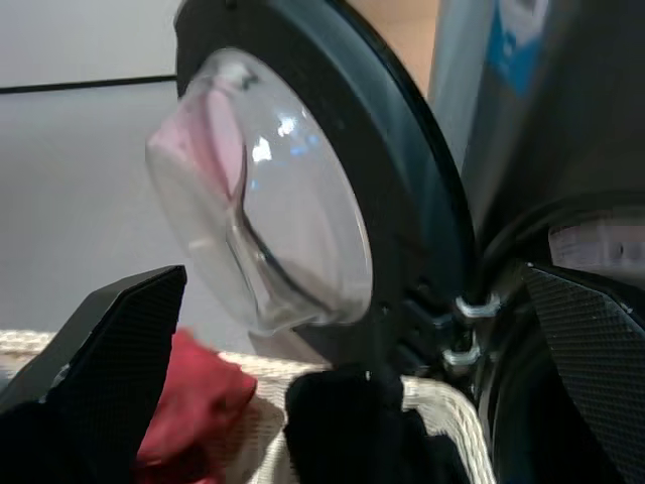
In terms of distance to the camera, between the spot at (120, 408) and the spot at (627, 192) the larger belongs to the spot at (627, 192).
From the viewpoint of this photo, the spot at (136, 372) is 8 centimeters away.
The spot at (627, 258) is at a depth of 14 centimeters.
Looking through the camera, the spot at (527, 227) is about 20 centimeters away.
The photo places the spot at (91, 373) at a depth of 7 centimeters.
